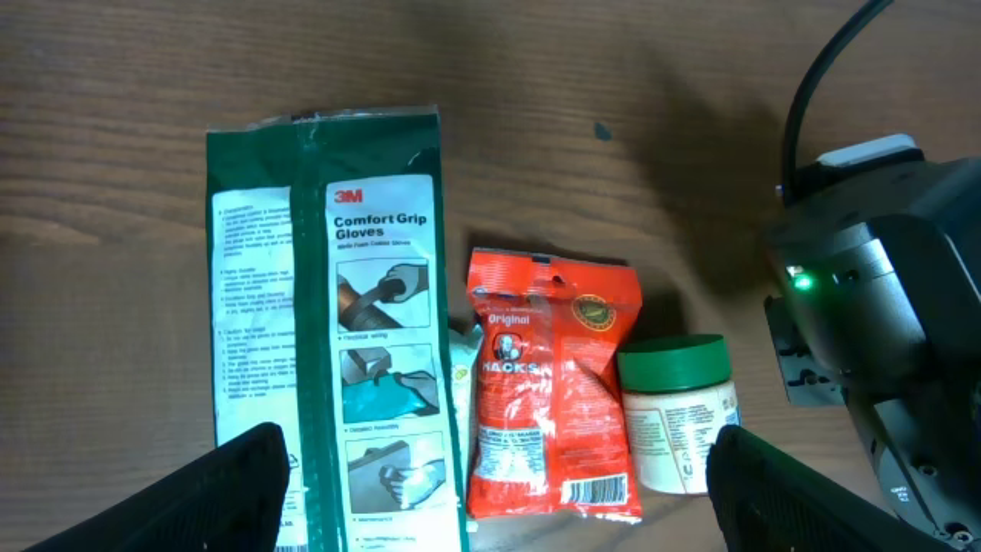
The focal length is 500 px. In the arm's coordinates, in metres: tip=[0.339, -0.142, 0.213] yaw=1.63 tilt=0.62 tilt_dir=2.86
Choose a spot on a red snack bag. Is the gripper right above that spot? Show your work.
Red snack bag: pixel (554, 382)
Going straight down, the gripper lands at: (414, 378)
Error right in the picture ≈ 0.082 m
Error up in the picture ≈ -0.004 m
Picture right, in the arm's axes = (cos(yaw), sin(yaw)) = (cos(1.63), sin(1.63)) = (-0.059, 0.998)
Picture up, in the arm's axes = (-sin(yaw), cos(yaw)) = (-0.998, -0.059)
Move = error right × picture right + error up × picture up = 0.082 × (-0.059, 0.998) + (-0.004) × (-0.998, -0.059) = (-0.001, 0.082) m
New position = tip + move = (0.339, -0.142) + (-0.001, 0.082) = (0.338, -0.060) m
Length of the move = √((-0.001)² + 0.082²) = 0.082 m
Lined up (within 0.02 m)? 0.082 ≥ 0.02, so no
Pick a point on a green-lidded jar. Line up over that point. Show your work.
Green-lidded jar: pixel (673, 414)
Going straight down, the gripper lands at: (414, 378)
Error right in the picture ≈ 0.142 m
Error up in the picture ≈ -0.020 m
Picture right, in the arm's axes = (cos(yaw), sin(yaw)) = (cos(1.63), sin(1.63)) = (-0.059, 0.998)
Picture up, in the arm's axes = (-sin(yaw), cos(yaw)) = (-0.998, -0.059)
Move = error right × picture right + error up × picture up = 0.142 × (-0.059, 0.998) + (-0.020) × (-0.998, -0.059) = (0.012, 0.143) m
New position = tip + move = (0.339, -0.142) + (0.012, 0.143) = (0.351, 0.001) m
Length of the move = √(0.012² + 0.143²) = 0.144 m
Lined up to begin with (within 0.02 m)? 0.144 ≥ 0.02, so no
